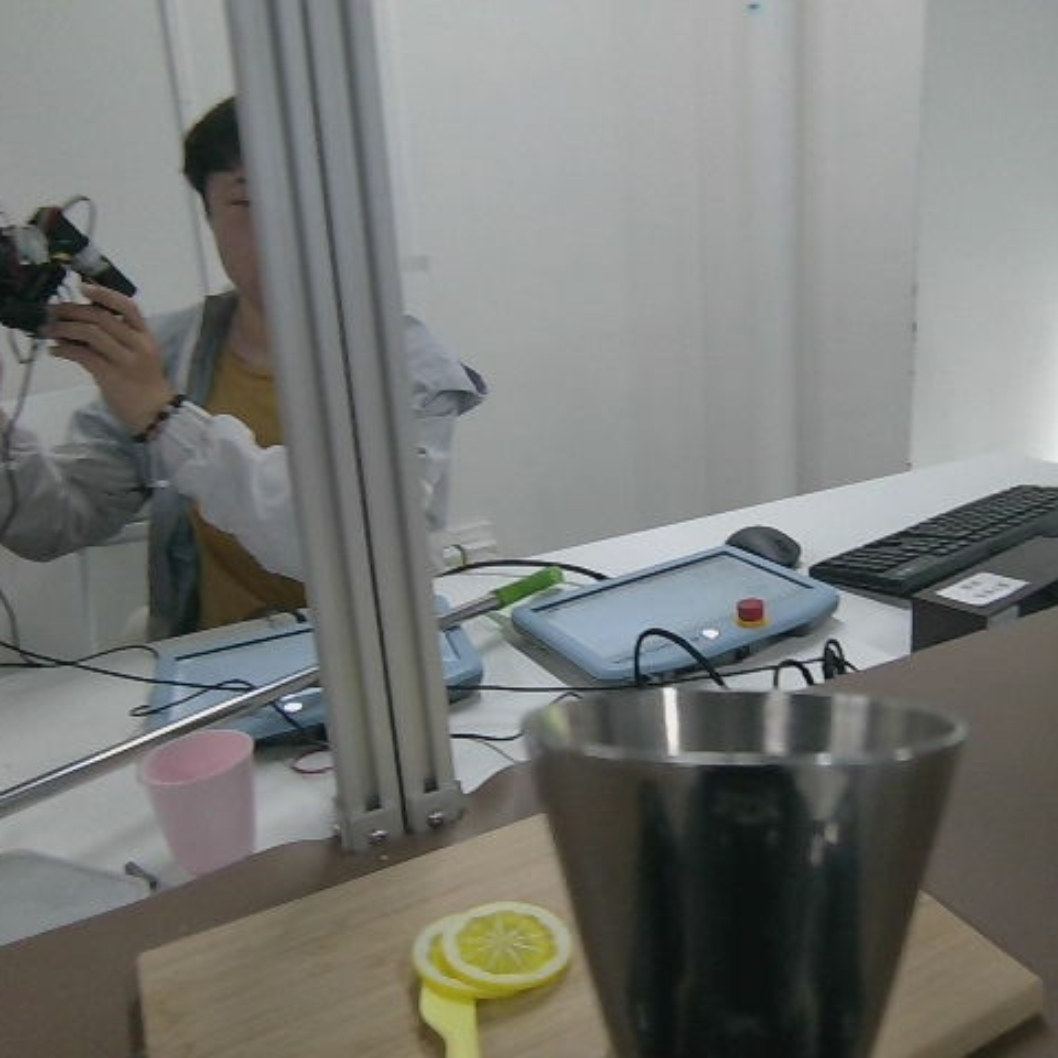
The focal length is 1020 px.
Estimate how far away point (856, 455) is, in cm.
256.8
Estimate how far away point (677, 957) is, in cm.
17.7
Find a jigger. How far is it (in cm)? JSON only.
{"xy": [743, 871], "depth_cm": 17.0}
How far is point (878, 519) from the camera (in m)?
1.424
